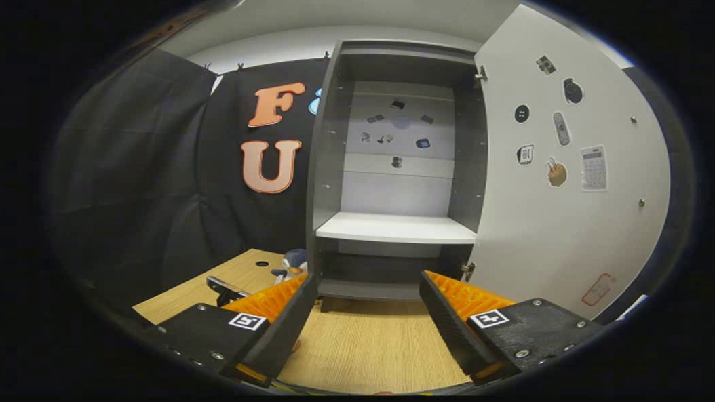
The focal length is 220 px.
- Quick one: depth of the point at 331,103 (centimetres)?
- 46.4 cm from the camera.
- Compute the depth of the point at 357,62 in camera coordinates. (in centimetres)
- Depth: 53.6 cm.
- Measure how far the point at 357,62 and the point at 479,320 are from each other. (in centimetres)
- Best guess: 72.0 cm.
- Between the point at 479,320 and the point at 499,243, how much farther out is the latter (centimetres)?
- Close to 26.8 cm.
- Would you say the point at 431,198 is behind the point at 244,51, depth-wise, from the camera's view?
- No
